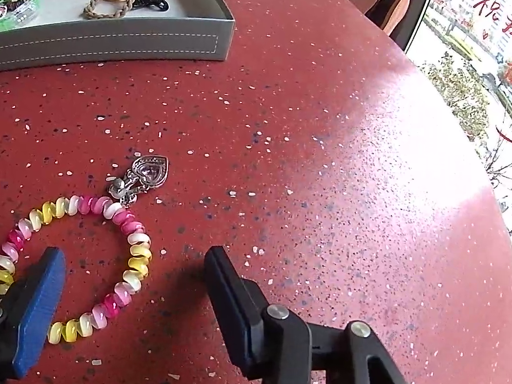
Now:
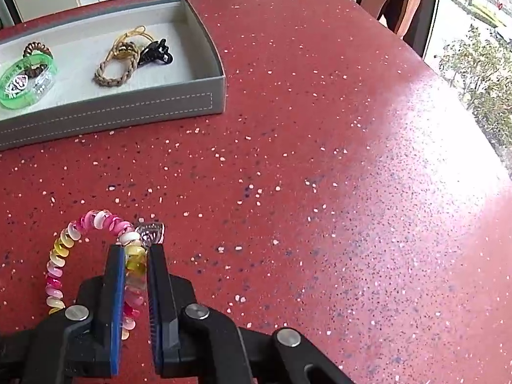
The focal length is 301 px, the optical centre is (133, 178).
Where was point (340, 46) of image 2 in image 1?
[334, 29]
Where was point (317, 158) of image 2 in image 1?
[321, 118]
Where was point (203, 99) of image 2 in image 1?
[207, 41]
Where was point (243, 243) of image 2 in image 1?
[256, 189]
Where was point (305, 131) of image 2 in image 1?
[307, 91]
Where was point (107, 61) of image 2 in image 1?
out of view
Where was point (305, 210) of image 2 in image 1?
[315, 164]
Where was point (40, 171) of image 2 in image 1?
[13, 98]
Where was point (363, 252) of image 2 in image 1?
[372, 213]
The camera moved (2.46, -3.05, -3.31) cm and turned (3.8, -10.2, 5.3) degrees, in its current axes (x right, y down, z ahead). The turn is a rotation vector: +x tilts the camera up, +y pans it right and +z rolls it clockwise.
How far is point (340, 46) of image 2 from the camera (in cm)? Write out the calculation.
Same point in image 1: (334, 29)
Lens distortion: too large to triangulate
Depth ~ 27.0 cm
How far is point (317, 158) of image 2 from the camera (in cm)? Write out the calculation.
Same point in image 1: (321, 118)
Lens distortion: too large to triangulate
Depth ~ 18.9 cm
